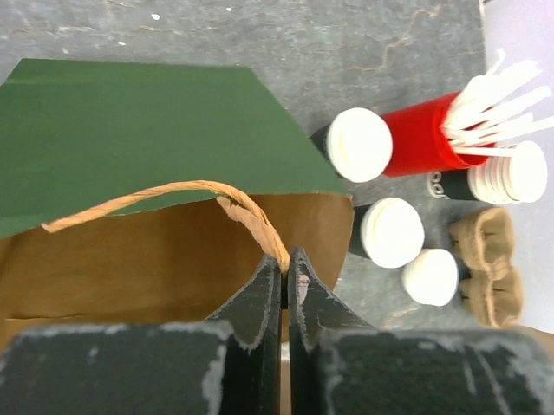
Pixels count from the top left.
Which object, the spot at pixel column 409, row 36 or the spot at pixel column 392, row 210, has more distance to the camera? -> The spot at pixel column 409, row 36
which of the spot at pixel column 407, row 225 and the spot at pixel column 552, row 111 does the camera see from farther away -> The spot at pixel column 552, row 111
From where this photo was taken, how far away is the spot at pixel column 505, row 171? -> 51.2 cm
